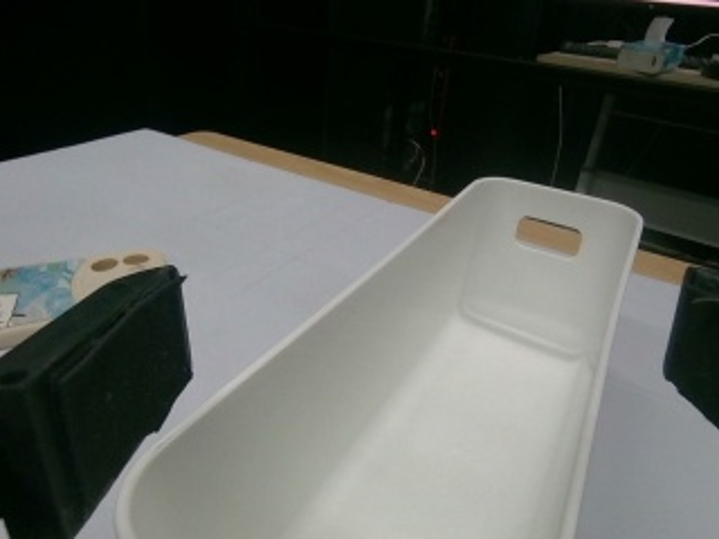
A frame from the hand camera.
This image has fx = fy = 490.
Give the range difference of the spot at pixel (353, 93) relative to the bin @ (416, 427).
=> 134.2cm
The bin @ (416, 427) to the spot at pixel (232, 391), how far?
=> 13.8cm
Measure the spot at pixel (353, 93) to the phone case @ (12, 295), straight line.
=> 142.0cm
